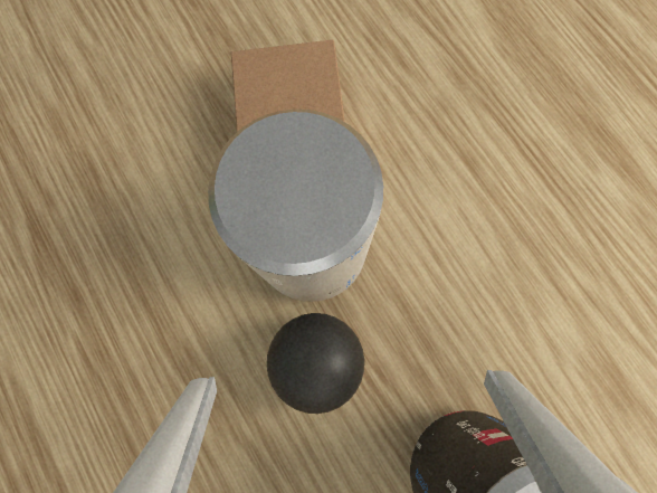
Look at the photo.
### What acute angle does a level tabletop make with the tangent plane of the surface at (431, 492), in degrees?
90°

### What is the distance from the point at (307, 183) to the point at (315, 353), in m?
0.088m

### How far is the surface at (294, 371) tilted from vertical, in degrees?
68°

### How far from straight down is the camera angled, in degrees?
14°

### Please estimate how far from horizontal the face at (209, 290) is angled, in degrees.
0°

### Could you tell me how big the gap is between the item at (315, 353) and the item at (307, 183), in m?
0.010m

